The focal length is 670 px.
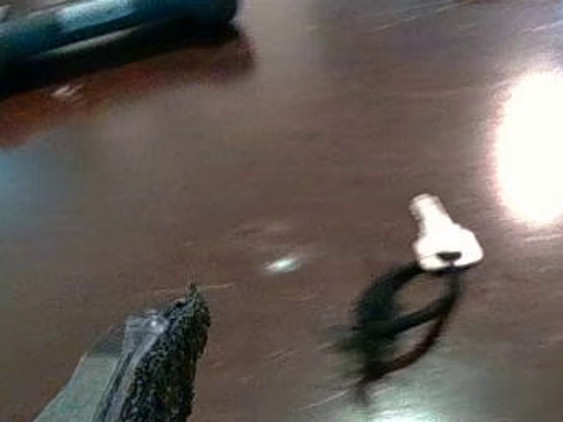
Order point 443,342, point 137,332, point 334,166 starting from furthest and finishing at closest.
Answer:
point 334,166 → point 443,342 → point 137,332

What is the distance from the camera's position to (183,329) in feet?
0.334

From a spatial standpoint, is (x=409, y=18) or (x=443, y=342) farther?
(x=409, y=18)

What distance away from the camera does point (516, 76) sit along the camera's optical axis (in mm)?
392

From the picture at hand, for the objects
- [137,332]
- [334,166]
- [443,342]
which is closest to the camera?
[137,332]

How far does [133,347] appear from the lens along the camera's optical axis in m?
0.092

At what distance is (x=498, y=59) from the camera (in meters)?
0.412

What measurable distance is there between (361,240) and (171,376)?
0.203m

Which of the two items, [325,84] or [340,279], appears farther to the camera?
[325,84]

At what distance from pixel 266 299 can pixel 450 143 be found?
13.7 centimetres

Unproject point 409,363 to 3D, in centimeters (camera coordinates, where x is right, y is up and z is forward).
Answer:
(4.6, -5.4, 23.1)

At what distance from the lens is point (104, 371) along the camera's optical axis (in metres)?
0.088

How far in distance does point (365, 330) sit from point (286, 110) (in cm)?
19.9

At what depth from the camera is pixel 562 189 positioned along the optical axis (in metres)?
0.294

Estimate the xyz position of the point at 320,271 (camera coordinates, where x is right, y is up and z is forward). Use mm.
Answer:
(17, -26, 282)

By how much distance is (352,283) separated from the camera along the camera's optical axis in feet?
0.892

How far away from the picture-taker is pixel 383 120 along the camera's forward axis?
1.241ft

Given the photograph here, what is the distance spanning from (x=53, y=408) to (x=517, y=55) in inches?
15.55

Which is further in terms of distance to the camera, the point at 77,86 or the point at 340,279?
the point at 77,86

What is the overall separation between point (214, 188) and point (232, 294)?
0.090 metres

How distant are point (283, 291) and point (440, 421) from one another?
0.298 feet

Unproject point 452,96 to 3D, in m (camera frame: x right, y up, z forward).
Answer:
(0.100, 0.067, 0.386)

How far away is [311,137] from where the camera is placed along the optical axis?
1.247 ft
